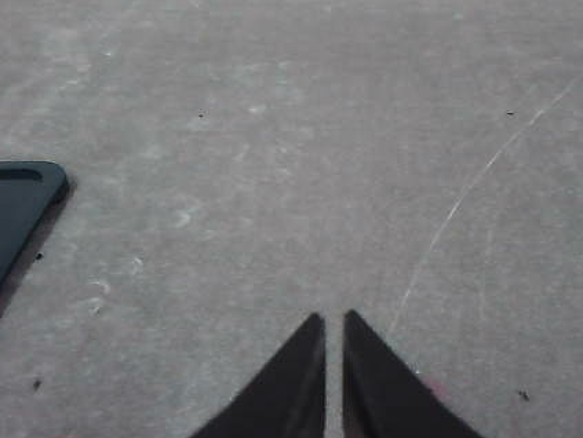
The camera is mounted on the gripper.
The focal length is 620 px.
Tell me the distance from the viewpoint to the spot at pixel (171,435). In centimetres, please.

24 centimetres

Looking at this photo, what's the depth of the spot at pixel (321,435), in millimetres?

115 millimetres

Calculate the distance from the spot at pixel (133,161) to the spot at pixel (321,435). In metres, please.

0.32 metres

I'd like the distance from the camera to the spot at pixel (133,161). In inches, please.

16 inches

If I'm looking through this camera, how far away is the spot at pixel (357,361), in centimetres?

10 centimetres

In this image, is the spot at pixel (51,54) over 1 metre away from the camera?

no

